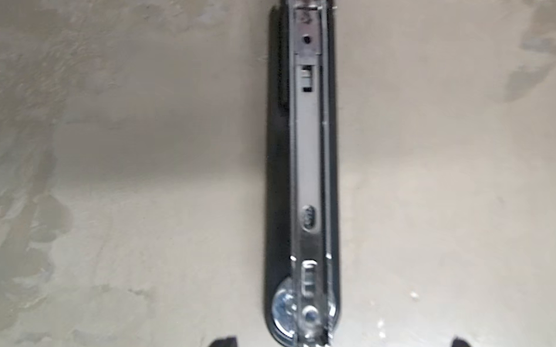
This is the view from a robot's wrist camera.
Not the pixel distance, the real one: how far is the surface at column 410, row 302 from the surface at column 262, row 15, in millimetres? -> 153
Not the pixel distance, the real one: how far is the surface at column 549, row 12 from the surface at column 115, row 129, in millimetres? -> 231
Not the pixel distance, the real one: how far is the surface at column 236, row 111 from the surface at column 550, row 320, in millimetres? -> 195
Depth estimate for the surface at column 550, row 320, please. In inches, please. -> 8
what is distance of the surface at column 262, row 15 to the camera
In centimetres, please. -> 19
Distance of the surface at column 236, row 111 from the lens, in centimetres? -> 19
